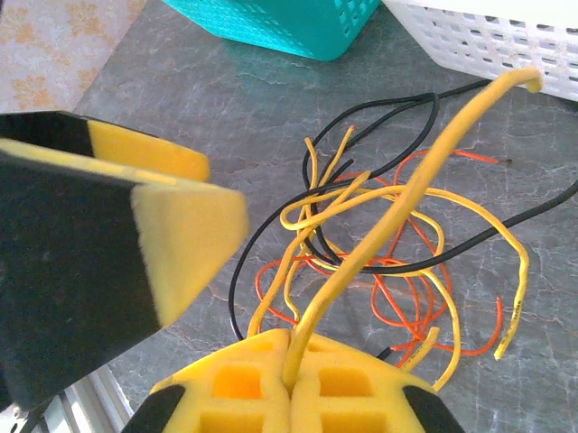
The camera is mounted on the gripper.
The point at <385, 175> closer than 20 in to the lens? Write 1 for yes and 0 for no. 1
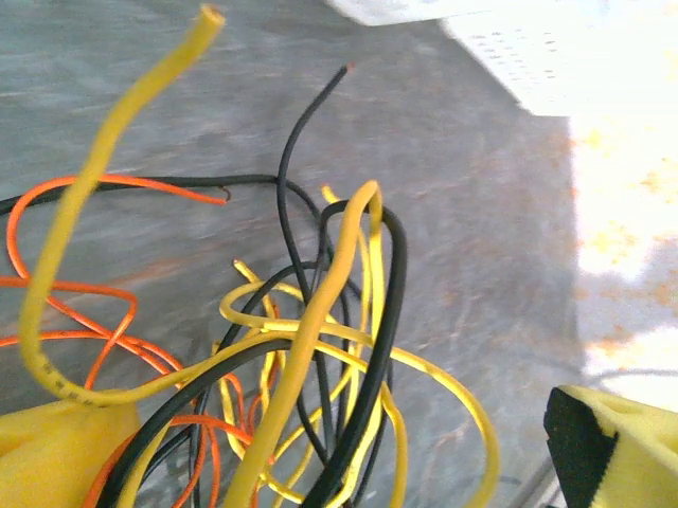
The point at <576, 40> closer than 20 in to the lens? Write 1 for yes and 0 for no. 1
